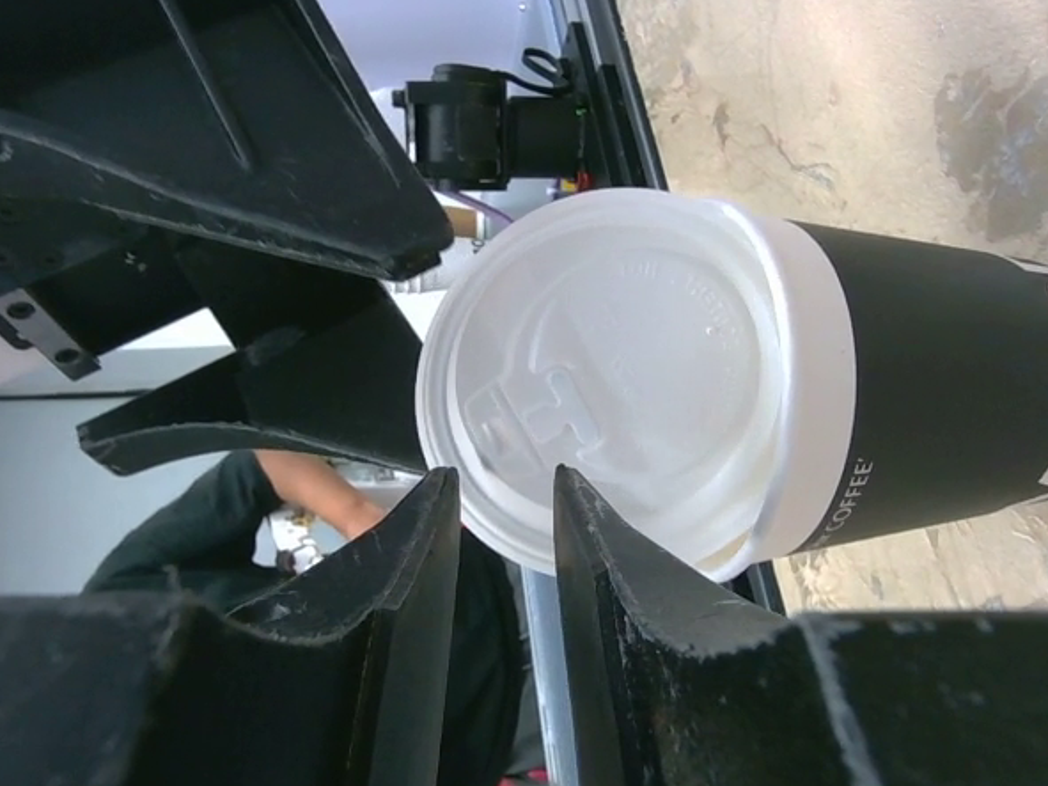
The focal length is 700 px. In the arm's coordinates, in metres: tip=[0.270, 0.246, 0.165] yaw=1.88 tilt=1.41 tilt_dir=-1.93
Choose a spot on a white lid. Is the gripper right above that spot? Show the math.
White lid: pixel (600, 343)
Spot straight below the gripper: (619, 473)
Offset right in the picture ≈ -0.006 m
Offset up in the picture ≈ 0.028 m
Picture right, in the arm's axes = (cos(yaw), sin(yaw)) = (cos(1.88), sin(1.88)) = (-0.304, 0.953)
Picture up, in the arm's axes = (-sin(yaw), cos(yaw)) = (-0.953, -0.304)
Move = offset right × picture right + offset up × picture up = -0.006 × (-0.304, 0.953) + 0.028 × (-0.953, -0.304) = (-0.025, -0.014) m
Goal = tip + move = (0.270, 0.246) + (-0.025, -0.014) = (0.245, 0.232) m
Distance to move = √((-0.025)² + (-0.014)²) = 0.029 m
Lined up (within 0.02 m)? 0.029 ≥ 0.02, so no
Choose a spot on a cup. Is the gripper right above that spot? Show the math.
Cup: pixel (860, 377)
Spot straight below the gripper: (619, 473)
Offset right in the picture ≈ 0.026 m
Offset up in the picture ≈ 0.025 m
Picture right, in the arm's axes = (cos(yaw), sin(yaw)) = (cos(1.88), sin(1.88)) = (-0.304, 0.953)
Picture up, in the arm's axes = (-sin(yaw), cos(yaw)) = (-0.953, -0.304)
Move = offset right × picture right + offset up × picture up = 0.026 × (-0.304, 0.953) + 0.025 × (-0.953, -0.304) = (-0.032, 0.017) m
Goal = tip + move = (0.270, 0.246) + (-0.032, 0.017) = (0.238, 0.263) m
Distance to move = √((-0.032)² + 0.017²) = 0.036 m
Lined up (within 0.02 m)? 0.036 ≥ 0.02, so no
